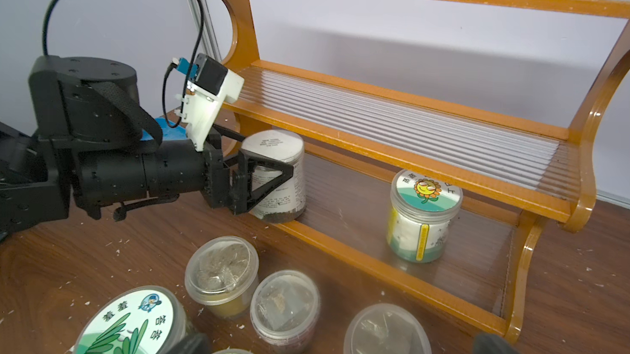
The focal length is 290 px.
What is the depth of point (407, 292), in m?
0.36
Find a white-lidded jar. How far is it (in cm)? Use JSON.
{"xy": [274, 148], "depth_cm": 40.0}
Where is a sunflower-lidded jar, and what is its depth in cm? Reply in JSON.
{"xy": [422, 219], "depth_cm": 33.3}
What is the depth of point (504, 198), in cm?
26.9
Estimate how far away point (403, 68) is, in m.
0.56
